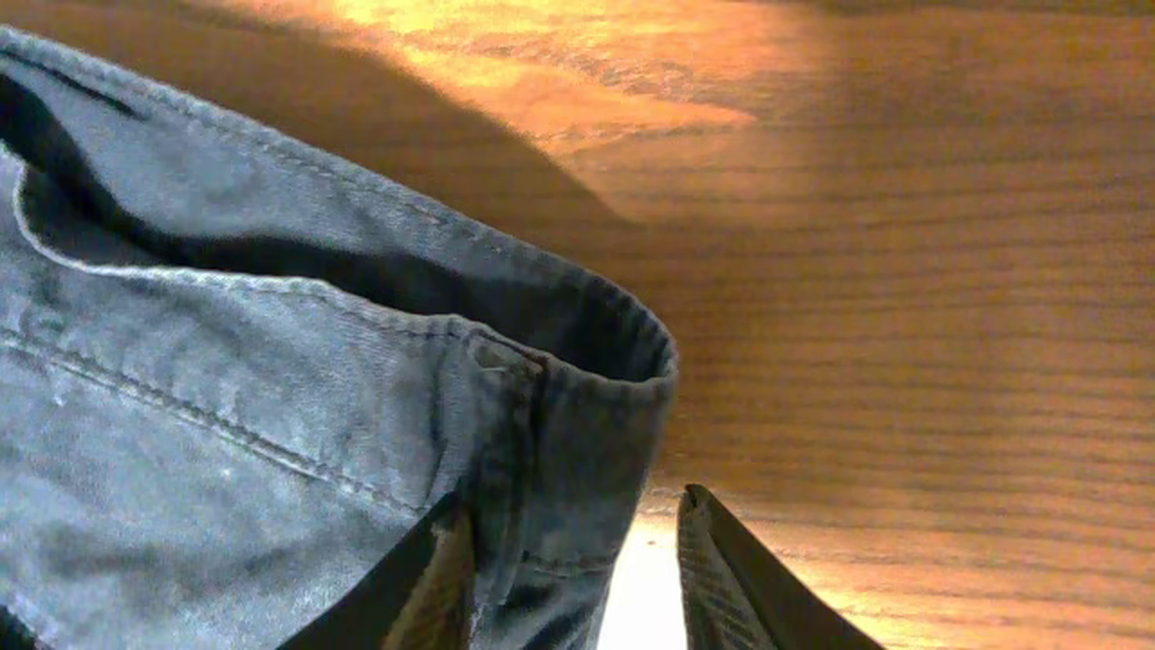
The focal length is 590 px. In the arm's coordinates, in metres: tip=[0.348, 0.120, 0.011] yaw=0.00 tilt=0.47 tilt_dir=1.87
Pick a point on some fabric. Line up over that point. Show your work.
Fabric: at (302, 358)
Where the gripper would land: (582, 514)
Offset right in the image ≈ -0.060 m
Offset up in the image ≈ 0.028 m
Image right, in the arm's axes = (cos(yaw), sin(yaw)) = (cos(0.00), sin(0.00)) = (1.000, 0.000)
Image up, in the arm's axes = (-sin(yaw), cos(yaw)) = (0.000, 1.000)
Move = offset right × image right + offset up × image up = -0.060 × (1.000, 0.000) + 0.028 × (0.000, 1.000) = (-0.060, 0.028) m
Goal = tip + move = (0.348, 0.120) + (-0.060, 0.028) = (0.288, 0.148) m
Distance to move = √((-0.060)² + 0.028²) = 0.066 m
Lined up to begin with (within 0.02 m)? 0.066 ≥ 0.02, so no
